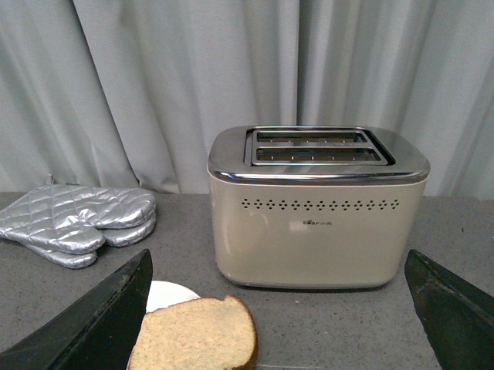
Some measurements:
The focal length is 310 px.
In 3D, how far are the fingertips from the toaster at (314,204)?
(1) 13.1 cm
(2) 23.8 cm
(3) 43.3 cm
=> (2)
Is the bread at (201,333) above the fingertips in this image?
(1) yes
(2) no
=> (2)
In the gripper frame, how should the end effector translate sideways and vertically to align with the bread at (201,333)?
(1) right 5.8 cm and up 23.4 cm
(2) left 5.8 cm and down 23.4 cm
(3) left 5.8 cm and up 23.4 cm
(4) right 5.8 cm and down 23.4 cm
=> (2)
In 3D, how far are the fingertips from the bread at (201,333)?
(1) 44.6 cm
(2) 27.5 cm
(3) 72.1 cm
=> (2)
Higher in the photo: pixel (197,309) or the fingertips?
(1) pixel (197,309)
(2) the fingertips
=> (2)
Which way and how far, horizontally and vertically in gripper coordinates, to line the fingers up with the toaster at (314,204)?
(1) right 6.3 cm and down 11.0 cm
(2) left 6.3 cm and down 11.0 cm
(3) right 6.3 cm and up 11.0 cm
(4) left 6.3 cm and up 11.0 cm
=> (1)
